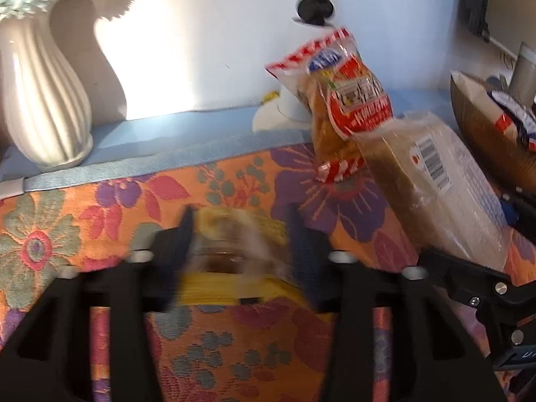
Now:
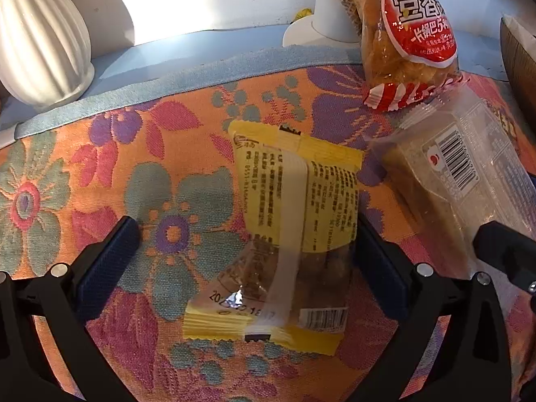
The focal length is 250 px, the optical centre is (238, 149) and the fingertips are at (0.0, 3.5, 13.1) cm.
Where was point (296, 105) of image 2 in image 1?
[262, 180]
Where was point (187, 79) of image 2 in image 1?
[177, 158]
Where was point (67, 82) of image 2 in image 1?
[71, 149]
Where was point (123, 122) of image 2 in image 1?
[125, 190]
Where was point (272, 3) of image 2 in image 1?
[245, 87]
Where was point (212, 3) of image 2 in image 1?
[195, 87]
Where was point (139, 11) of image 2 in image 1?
[132, 89]
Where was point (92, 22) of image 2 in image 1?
[92, 96]
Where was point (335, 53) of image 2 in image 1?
[294, 135]
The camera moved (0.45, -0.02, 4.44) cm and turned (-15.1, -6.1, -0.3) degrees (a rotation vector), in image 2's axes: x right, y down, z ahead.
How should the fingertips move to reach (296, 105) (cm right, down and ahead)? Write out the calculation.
Same point in image 1: (262, 180)
Lens distortion: small
With the camera's turn undone = (262, 180) rotated by (15.1, 6.1, 0.3) degrees = (289, 114)
Disparity in y = 114 - 105 = 9 px, too small to triangulate
Depth by eye ~ 14.0 cm
Right of the camera = (x - centre x) * depth / focal length = (296 - 238) * 14.0 / 250 = 3.2 cm
Down from the camera = (y - centre y) * depth / focal length = (105 - 149) * 14.0 / 250 = -2.5 cm
From the fingertips = (right, down, depth) - fingertips = (3.2, -2.5, 14.0) - (0.0, 3.5, 13.1) = (3.2, -6.0, 0.9) cm
Between the fingers? no
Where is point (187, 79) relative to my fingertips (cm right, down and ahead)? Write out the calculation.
Same point in image 1: (177, 158)
Lens distortion: small
With the camera's turn undone = (177, 158) rotated by (15.1, 6.1, 0.3) degrees = (204, 91)
Disparity in x = 204 - 187 = 17 px
Pixels from centre = 204 - 238 = -34 px
Depth = (focal length * move right - pixels from centre * move ahead) / disparity = (250 * 0.45 - (-34) * 4.44) / 17 = (112.5 - (-150.96)) / 17 = 263.46 / 17 = 15.5 cm
Right of the camera ~ -3.3 cm
Down from the camera ~ -4.5 cm
From the fingertips = (right, down, depth) - fingertips = (-3.3, -4.5, 15.5) - (0.0, 3.5, 13.1) = (-3.3, -8.0, 2.4) cm
Between the fingers? no
